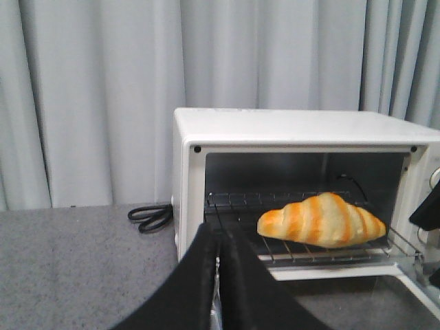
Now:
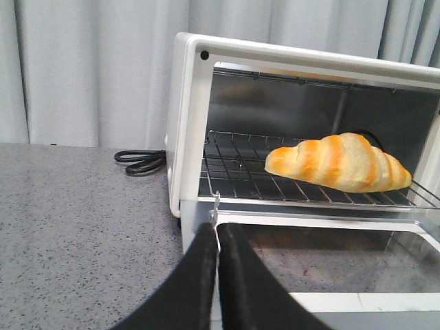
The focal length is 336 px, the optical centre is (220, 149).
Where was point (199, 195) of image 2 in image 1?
hidden
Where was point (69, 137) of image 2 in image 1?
[87, 198]
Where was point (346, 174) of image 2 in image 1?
[325, 235]
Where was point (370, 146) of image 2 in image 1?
[345, 206]
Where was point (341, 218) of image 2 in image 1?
[327, 267]
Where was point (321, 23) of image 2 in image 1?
[303, 76]
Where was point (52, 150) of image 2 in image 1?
[73, 212]
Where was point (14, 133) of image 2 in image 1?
[39, 200]
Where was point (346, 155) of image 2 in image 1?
[324, 217]
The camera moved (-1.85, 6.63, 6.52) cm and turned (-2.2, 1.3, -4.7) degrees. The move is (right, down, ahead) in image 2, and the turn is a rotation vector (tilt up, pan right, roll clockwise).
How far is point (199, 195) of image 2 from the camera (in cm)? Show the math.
In image 1: hidden, so can't triangulate
Depth by eye ≈ 35.8 cm
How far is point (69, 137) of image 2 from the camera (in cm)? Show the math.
In image 1: (87, 198)
Lens distortion: small
Corrected for the turn = (87, 198) rotated by (2.2, -1.3, 4.7) degrees = (76, 174)
Shift in y = 174 − 137 = 37 px
Pixels from centre = 174 − 149 = 25 px
Depth = (focal length × move down − pixels from centre × move ahead) / shift = (336 × 6.63 − 25 × 6.52) / 37 = (2227.68 − 163) / 37 = 2064.68 / 37 = 55.8 cm
